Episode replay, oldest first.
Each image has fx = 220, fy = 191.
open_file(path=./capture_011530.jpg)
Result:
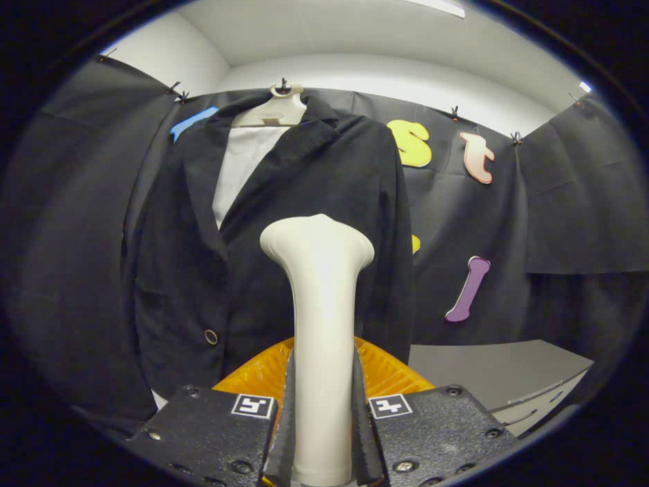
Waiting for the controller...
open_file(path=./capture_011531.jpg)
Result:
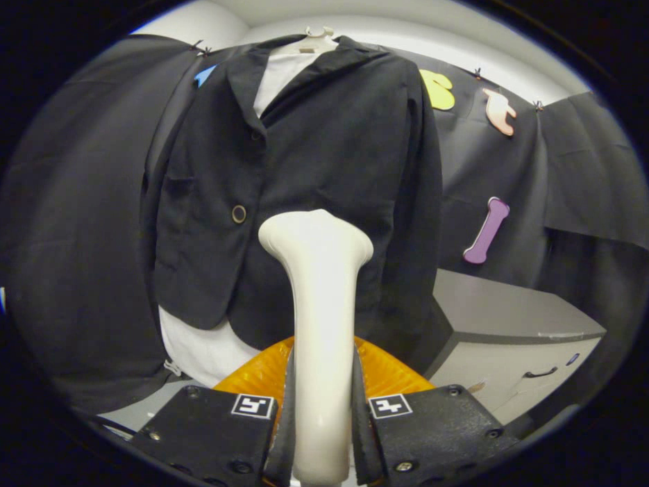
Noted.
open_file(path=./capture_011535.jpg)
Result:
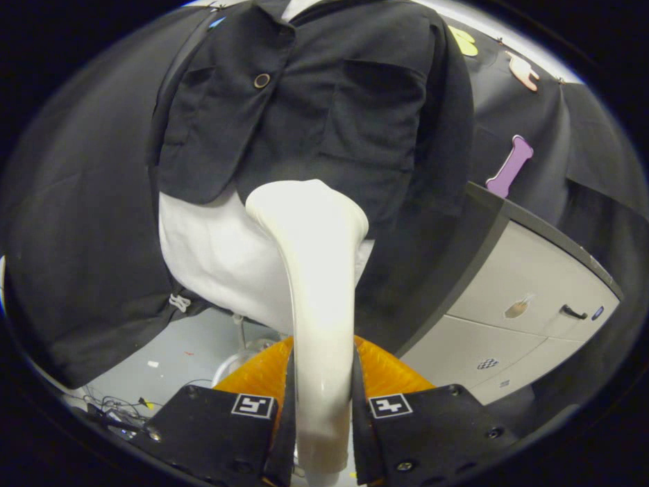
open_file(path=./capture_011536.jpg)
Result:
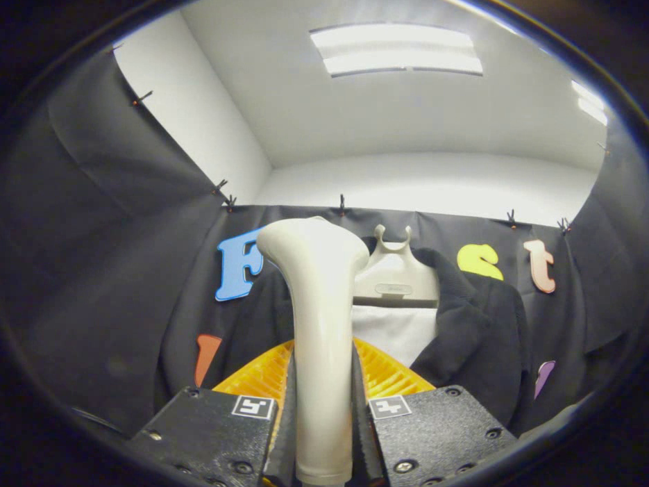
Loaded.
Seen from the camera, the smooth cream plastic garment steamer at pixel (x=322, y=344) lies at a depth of 4.1 in.
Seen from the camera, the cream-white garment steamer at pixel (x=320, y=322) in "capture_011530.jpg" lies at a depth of 4.4 in.
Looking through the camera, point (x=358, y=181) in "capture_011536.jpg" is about 61.7 in away.
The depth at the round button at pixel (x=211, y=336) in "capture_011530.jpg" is 8.9 in.
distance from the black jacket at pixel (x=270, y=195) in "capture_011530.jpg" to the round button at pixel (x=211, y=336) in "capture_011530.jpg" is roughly 8.5 in
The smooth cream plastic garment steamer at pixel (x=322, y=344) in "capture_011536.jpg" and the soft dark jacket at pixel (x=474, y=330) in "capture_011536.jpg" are 7.1 in apart.
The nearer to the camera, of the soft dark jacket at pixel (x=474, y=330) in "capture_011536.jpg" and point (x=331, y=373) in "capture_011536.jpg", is point (x=331, y=373) in "capture_011536.jpg".
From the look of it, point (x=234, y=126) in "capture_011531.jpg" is 10.3 in from the camera.
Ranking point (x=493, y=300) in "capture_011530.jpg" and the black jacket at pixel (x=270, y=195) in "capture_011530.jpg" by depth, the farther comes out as point (x=493, y=300) in "capture_011530.jpg".
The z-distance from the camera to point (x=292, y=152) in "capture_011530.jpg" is 10.6 in.
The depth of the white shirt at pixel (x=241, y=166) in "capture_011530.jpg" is 11.0 in.
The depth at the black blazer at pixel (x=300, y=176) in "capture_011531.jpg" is 10.1 in.
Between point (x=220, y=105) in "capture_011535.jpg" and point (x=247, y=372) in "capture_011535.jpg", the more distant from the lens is point (x=220, y=105) in "capture_011535.jpg".
